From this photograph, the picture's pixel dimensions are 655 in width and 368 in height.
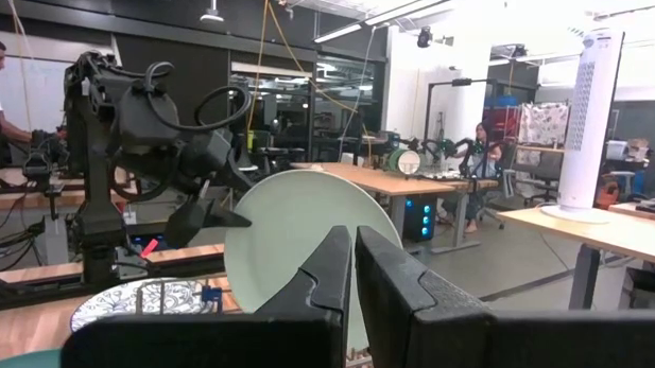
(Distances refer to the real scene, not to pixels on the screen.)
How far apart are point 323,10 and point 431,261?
144.36 inches

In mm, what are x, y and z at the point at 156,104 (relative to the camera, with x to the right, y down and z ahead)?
(-190, -88, 379)

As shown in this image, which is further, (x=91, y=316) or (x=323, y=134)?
(x=323, y=134)

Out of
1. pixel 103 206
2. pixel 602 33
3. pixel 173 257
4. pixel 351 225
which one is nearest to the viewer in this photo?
pixel 351 225

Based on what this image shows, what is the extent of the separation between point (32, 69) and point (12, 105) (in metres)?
0.432

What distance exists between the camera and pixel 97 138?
0.623 m

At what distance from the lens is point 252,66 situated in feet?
15.477

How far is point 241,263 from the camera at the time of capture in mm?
503

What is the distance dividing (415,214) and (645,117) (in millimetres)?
4175

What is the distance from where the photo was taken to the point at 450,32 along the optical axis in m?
5.105

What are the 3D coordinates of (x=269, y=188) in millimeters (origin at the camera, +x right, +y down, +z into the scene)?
(-81, 6, 482)

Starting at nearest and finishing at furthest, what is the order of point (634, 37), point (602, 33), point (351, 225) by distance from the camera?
1. point (351, 225)
2. point (602, 33)
3. point (634, 37)

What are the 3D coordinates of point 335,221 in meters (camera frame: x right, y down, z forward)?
(0.011, 0.050, 0.467)

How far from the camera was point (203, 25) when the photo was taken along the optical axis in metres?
4.515

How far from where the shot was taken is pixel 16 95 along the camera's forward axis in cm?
356.1

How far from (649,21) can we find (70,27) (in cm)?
716.1

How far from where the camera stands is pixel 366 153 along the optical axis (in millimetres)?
4371

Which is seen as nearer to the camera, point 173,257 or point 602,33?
point 173,257

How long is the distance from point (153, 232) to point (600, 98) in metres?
2.590

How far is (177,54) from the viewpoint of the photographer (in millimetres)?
4439

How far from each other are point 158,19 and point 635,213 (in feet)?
16.828

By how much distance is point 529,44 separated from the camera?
4.954 meters

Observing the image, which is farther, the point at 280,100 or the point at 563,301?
the point at 280,100
